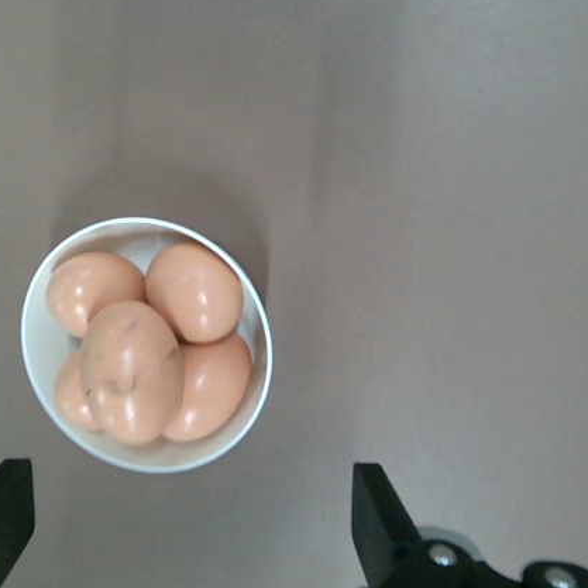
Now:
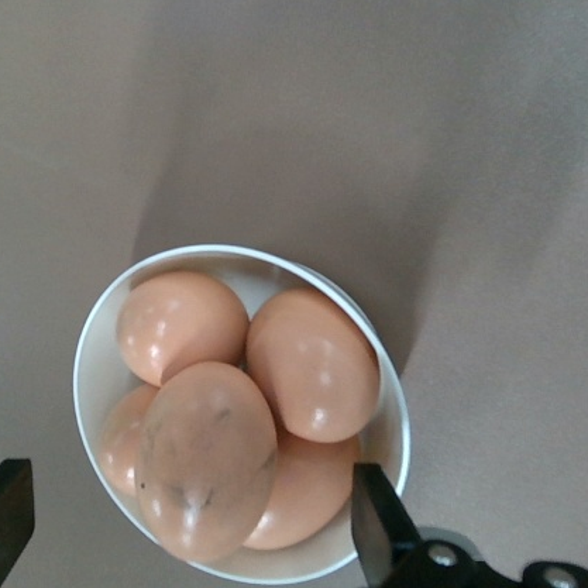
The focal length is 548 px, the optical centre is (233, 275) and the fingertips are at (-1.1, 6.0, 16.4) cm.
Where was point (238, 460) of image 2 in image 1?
[149, 352]
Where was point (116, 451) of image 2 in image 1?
[70, 396]
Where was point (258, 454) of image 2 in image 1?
[164, 348]
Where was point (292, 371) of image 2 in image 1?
[179, 297]
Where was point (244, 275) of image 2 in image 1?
[135, 247]
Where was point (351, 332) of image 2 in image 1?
[216, 261]
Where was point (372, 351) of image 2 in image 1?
[233, 271]
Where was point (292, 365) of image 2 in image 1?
[178, 293]
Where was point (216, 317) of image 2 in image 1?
[118, 276]
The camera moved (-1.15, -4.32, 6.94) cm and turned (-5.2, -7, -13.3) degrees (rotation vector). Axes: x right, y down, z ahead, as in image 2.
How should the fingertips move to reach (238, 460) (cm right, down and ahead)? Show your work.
Match in image 1: (149, 352)
Lens distortion: small
With the camera's turn undone = (149, 352) rotated by (5.2, 7, 13.3) degrees = (207, 288)
Parallax in y = 288 - 460 = -172 px
Pixels from centre = 288 - 275 = 13 px
Depth = (focal length * move down - pixels from centre * move ahead) / parallax = (548 * (-4.32) - 13 * 6.94) / (-172) = (-2367.36 - 90.22) / (-172) = -2457.58 / (-172) = 14.3 cm
Right of the camera = (x - centre x) * depth / focal length = (238 - 233) * 14.3 / 548 = 0.1 cm
Down from the camera = (y - centre y) * depth / focal length = (460 - 275) * 14.3 / 548 = 4.8 cm
Offset = (right, down, depth) - fingertips = (0.1, 4.8, 14.3) - (-1.1, 6.0, 16.4) = (1.2, -1.2, -2.1) cm
Would closing now pinch that exact spot? maybe
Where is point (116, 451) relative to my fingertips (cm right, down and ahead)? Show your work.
Match in image 1: (70, 396)
Lens distortion: small
With the camera's turn undone = (70, 396) rotated by (5.2, 7, 13.3) degrees = (125, 311)
Parallax in y = 311 - 451 = -140 px
Pixels from centre = 311 - 275 = 36 px
Depth = (focal length * move down - pixels from centre * move ahead) / parallax = (548 * (-4.32) - 36 * 6.94) / (-140) = (-2367.36 - 249.84) / (-140) = -2617.2 / (-140) = 18.7 cm
Right of the camera = (x - centre x) * depth / focal length = (116 - 233) * 18.7 / 548 = -4.0 cm
Down from the camera = (y - centre y) * depth / focal length = (451 - 275) * 18.7 / 548 = 6.0 cm
Offset = (right, down, depth) - fingertips = (-4.0, 6.0, 18.7) - (-1.1, 6.0, 16.4) = (-2.9, 0.0, 2.3) cm
Would closing now pinch that exact spot? no
